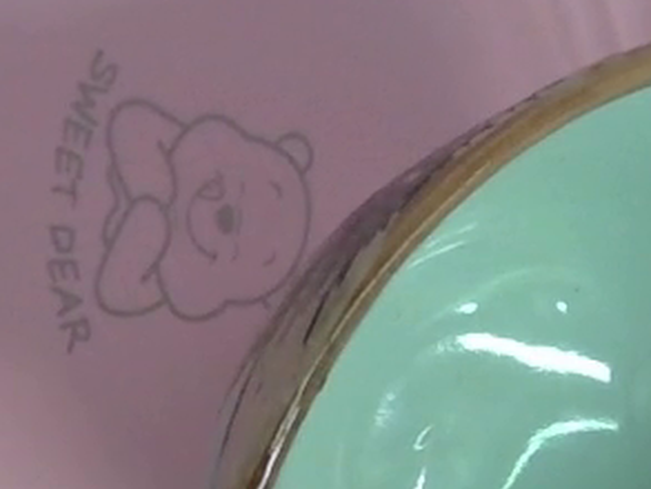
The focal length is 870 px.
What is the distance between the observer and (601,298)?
141 millimetres

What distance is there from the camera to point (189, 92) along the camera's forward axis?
0.138m

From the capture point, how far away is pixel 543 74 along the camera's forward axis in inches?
6.52

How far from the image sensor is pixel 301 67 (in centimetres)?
14.7

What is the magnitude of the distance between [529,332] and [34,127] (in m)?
0.082

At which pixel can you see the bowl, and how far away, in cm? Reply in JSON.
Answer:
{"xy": [609, 454], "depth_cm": 15.0}

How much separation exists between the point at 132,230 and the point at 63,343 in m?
0.021

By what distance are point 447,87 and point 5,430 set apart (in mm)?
95

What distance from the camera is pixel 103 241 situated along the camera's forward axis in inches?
5.20

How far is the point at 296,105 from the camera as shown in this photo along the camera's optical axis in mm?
147

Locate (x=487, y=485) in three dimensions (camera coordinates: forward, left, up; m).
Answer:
(0.142, -0.025, -0.038)

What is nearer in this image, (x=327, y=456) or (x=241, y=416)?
(x=241, y=416)

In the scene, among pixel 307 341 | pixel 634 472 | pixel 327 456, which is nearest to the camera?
pixel 307 341

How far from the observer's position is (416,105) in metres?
0.157

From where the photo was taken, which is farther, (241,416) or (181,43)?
(181,43)

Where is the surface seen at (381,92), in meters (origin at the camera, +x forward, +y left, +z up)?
(0.154, -0.009, 0.026)

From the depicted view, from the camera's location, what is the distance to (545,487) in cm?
14.7
